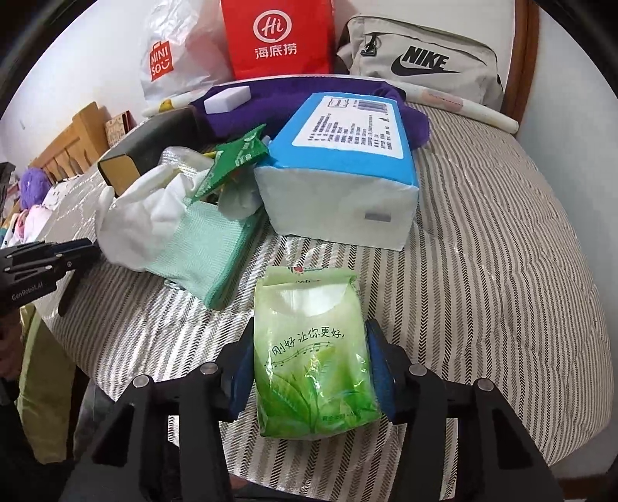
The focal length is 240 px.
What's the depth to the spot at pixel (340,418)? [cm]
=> 7.7 cm
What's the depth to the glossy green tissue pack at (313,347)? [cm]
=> 9.0 cm
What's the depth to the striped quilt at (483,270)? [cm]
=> 14.3 cm
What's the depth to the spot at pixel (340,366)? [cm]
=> 8.6 cm
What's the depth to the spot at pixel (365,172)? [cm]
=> 11.0 cm
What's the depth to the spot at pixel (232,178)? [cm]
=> 12.4 cm
